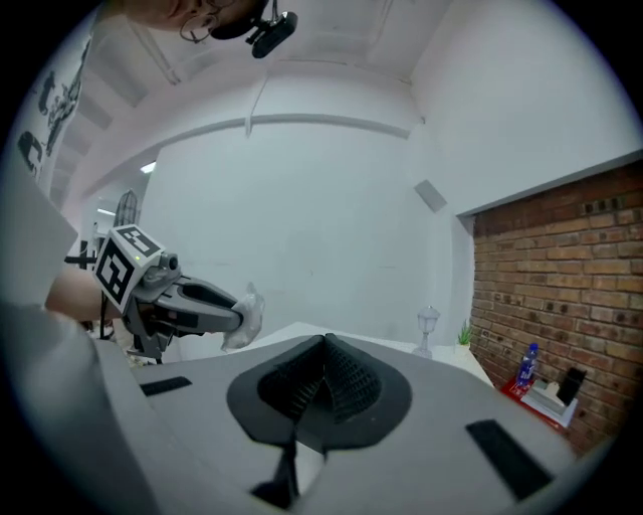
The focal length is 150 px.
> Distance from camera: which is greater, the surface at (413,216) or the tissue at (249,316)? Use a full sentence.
In terms of distance to the camera, between the surface at (413,216) and the tissue at (249,316) the larger belongs to the surface at (413,216).
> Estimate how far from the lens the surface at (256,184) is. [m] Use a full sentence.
Seen from the camera, the surface at (256,184) lies at a depth of 1.002 m.
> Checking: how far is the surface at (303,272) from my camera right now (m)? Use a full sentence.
The surface at (303,272) sits 0.996 m from the camera.
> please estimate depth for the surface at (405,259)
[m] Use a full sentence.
From the viewpoint of this photo, the surface at (405,259) is 1.042 m away.
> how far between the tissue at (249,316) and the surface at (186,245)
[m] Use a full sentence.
distance from the tissue at (249,316) to the surface at (186,245) is roughly 1.271 m
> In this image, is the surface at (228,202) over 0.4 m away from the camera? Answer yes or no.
yes
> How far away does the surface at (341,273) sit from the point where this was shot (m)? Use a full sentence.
The surface at (341,273) appears at a camera distance of 1.010 m.
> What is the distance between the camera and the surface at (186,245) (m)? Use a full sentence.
The distance from the camera to the surface at (186,245) is 0.956 m.
